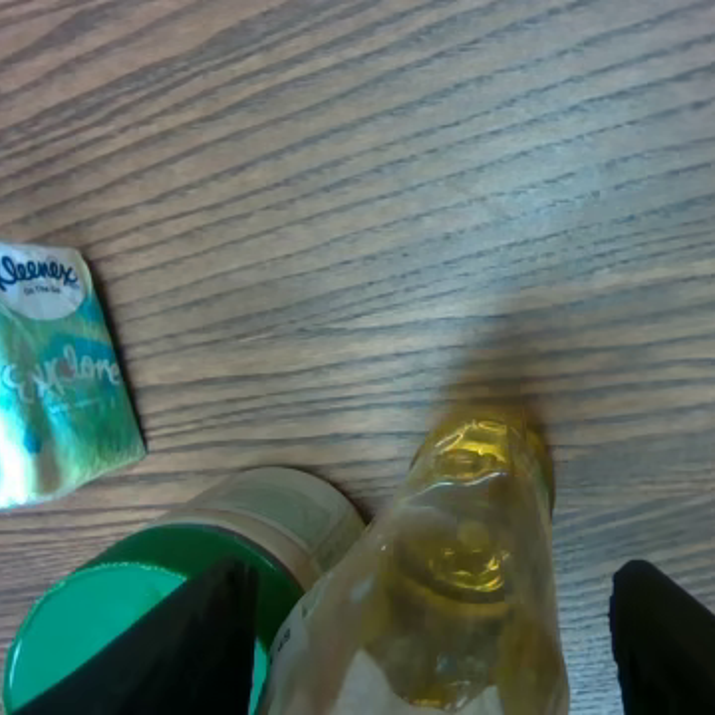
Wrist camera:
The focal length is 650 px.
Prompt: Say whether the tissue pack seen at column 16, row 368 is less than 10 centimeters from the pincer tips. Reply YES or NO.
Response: NO

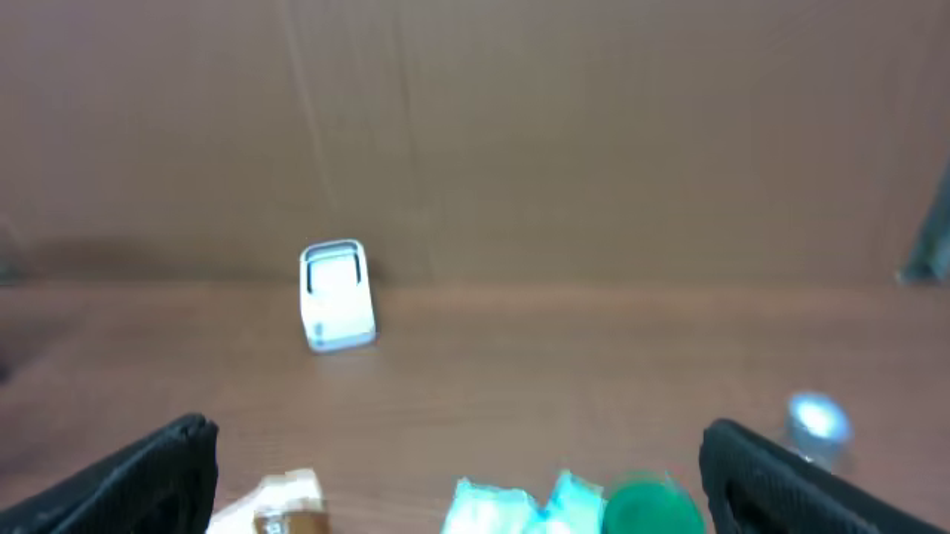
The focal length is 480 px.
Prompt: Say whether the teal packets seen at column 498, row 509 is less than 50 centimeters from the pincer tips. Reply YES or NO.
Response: YES

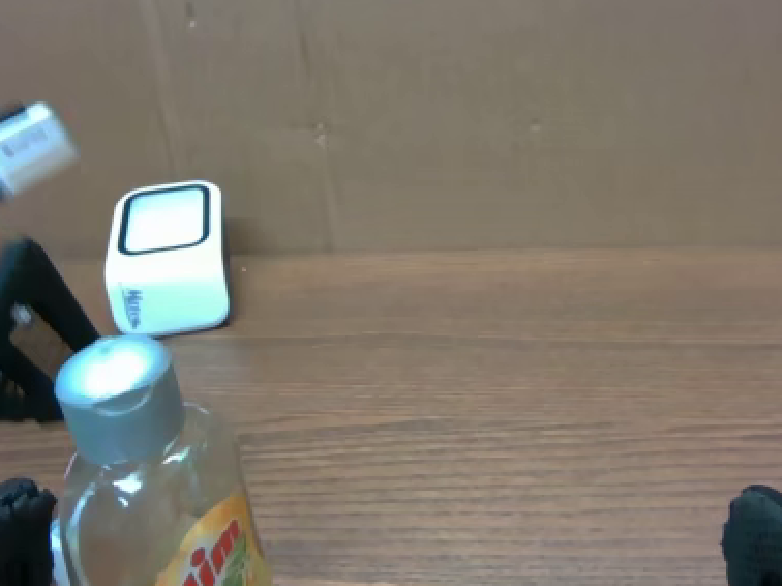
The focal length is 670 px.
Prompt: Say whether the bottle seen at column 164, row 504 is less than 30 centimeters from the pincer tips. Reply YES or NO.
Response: YES

